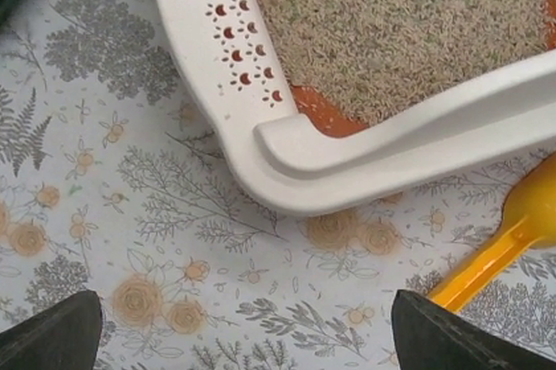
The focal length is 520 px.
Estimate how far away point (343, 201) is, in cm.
32.3
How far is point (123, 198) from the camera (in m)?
0.435
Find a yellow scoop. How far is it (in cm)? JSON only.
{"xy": [551, 206], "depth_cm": 39.4}
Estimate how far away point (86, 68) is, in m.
0.445
